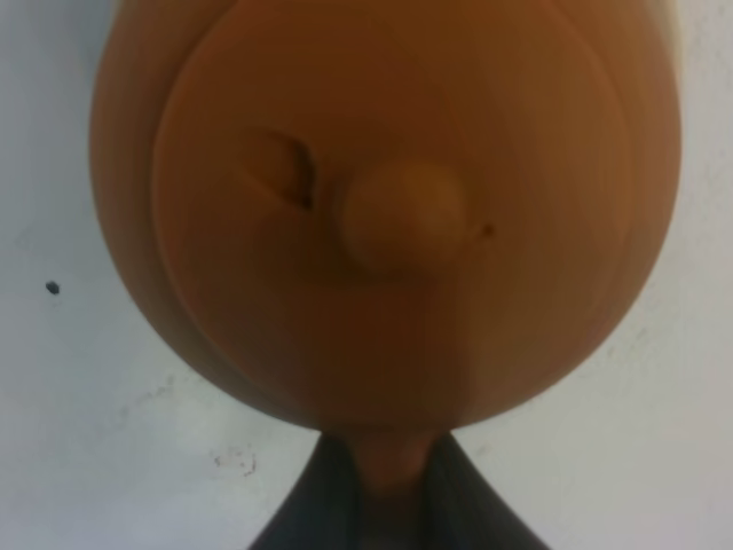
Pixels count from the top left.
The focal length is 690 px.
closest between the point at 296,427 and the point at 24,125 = The point at 24,125.
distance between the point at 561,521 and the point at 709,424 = 5 centimetres.
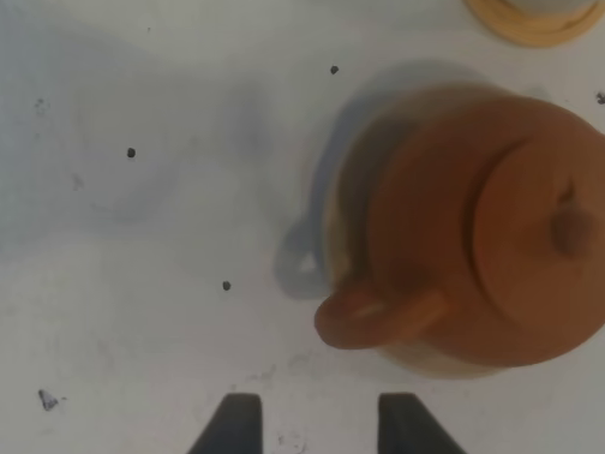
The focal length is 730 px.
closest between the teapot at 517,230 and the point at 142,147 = The teapot at 517,230.
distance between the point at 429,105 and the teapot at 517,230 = 8 centimetres.
